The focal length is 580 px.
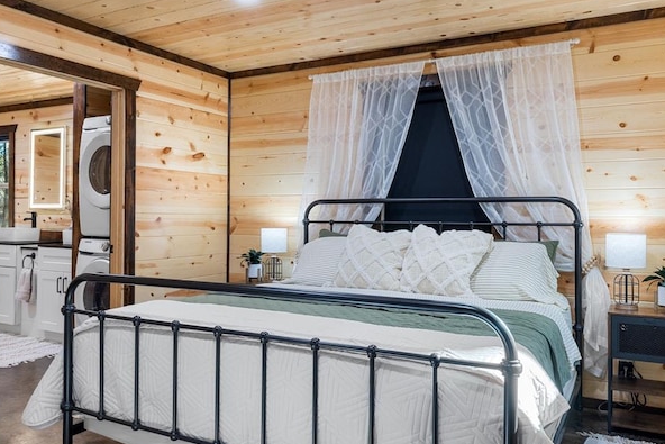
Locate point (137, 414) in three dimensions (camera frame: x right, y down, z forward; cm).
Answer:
(-79, 77, 231)

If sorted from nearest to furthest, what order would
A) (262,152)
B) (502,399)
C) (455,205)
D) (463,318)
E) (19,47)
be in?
(502,399) → (463,318) → (19,47) → (455,205) → (262,152)

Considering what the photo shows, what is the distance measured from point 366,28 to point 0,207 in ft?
16.5

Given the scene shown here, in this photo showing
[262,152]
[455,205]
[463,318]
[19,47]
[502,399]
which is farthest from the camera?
[262,152]

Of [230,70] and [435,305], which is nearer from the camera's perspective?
[435,305]

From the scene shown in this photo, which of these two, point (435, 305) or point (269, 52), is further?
point (269, 52)

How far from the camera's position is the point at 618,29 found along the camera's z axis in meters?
3.55

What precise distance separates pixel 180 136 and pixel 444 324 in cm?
293

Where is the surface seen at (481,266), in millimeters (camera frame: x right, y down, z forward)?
(863, 261, 3342)

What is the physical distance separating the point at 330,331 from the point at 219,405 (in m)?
0.49

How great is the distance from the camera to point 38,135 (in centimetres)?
625

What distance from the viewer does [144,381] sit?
233 centimetres

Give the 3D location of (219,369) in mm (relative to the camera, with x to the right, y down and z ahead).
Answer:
(-420, 548, 2138)

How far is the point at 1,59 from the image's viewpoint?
3.27 meters

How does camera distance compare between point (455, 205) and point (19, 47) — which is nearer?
point (19, 47)

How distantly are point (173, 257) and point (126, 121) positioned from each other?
110cm

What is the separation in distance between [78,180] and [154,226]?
95cm

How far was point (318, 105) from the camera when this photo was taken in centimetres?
451

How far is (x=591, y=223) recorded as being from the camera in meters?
3.64

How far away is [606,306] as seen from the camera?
343 centimetres

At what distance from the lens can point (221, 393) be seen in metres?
2.13

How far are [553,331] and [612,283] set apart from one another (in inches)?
48.3

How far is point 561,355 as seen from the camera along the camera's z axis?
2.57m
